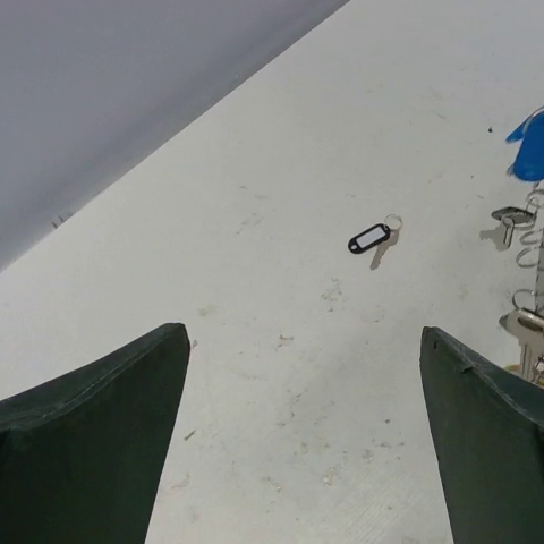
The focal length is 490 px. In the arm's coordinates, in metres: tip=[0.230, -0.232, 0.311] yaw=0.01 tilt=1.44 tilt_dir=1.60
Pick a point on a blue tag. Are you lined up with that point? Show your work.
Blue tag: at (543, 136)
Spot straight below the gripper: (387, 486)
Offset right in the picture ≈ 0.108 m
Offset up in the picture ≈ 0.128 m
Picture right, in the arm's axes = (cos(yaw), sin(yaw)) = (cos(0.01), sin(0.01)) = (1.000, 0.010)
Picture up, in the arm's axes = (-sin(yaw), cos(yaw)) = (-0.010, 1.000)
Move = offset right × picture right + offset up × picture up = 0.108 × (1.000, 0.010) + 0.128 × (-0.010, 1.000) = (0.107, 0.129) m
Target = tip + move = (0.230, -0.232) + (0.107, 0.129) = (0.337, -0.103) m
Length of the move = √(0.107² + 0.129²) = 0.168 m
Lined up (within 0.02 m)? 0.168 ≥ 0.02, so no
